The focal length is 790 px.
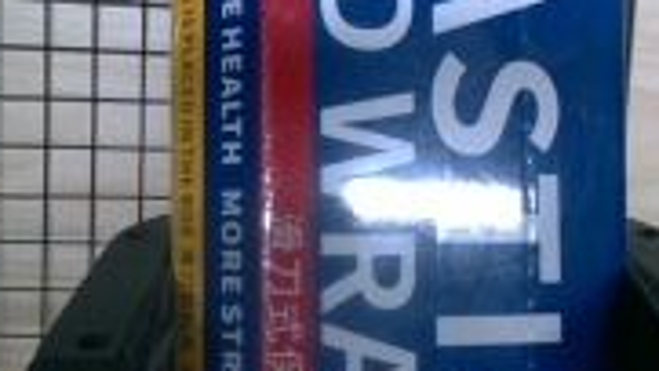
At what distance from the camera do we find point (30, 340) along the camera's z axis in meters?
0.21

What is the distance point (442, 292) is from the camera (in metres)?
0.07

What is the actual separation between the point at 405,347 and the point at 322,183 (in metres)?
0.02

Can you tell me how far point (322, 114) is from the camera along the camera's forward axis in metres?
0.07

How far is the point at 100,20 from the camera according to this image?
20.7 centimetres

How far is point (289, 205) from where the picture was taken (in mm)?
67

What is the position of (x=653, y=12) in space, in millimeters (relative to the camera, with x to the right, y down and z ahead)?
(91, -48, 225)

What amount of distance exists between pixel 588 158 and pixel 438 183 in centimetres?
1.5

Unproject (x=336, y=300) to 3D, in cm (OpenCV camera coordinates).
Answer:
(0.1, 1.0, 6.8)

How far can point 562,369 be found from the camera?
0.237 feet

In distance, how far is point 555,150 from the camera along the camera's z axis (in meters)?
0.07

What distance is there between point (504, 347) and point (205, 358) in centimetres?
2.7

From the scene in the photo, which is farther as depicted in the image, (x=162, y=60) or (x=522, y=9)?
(x=162, y=60)

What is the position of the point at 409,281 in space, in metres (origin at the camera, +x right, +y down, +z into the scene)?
(0.007, 0.009, 0.069)

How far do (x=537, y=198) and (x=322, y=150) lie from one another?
0.067 ft

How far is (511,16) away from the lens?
0.07 m

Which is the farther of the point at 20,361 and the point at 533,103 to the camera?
the point at 20,361

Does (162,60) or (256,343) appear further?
(162,60)

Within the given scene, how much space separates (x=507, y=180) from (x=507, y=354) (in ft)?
0.05

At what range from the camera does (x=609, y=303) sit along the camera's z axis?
7.5cm
